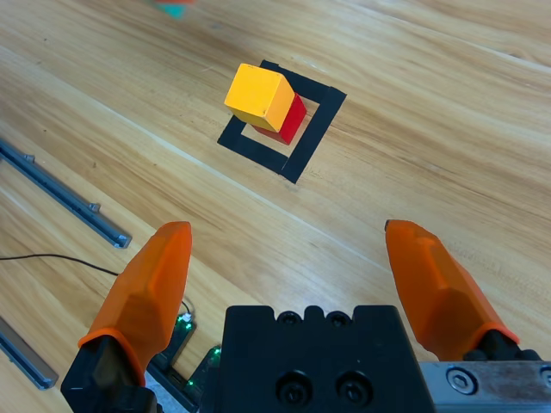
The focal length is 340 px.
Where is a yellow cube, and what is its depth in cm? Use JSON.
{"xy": [261, 95], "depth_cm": 27.1}
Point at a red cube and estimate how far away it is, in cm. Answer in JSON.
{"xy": [297, 112], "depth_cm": 32.2}
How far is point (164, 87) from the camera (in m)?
0.400
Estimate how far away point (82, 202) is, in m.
0.404
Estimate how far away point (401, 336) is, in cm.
7.5
